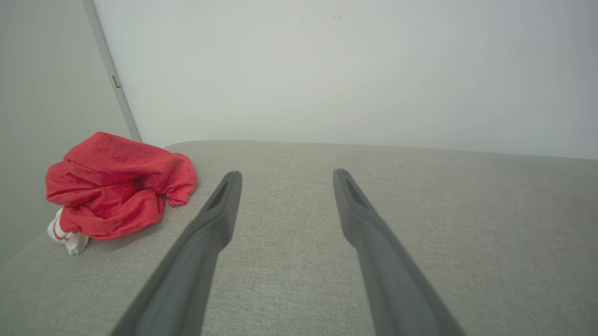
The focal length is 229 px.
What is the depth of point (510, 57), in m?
0.527
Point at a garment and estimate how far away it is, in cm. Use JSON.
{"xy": [117, 186], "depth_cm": 27.2}
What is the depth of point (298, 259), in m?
0.232
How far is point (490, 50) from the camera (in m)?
0.526
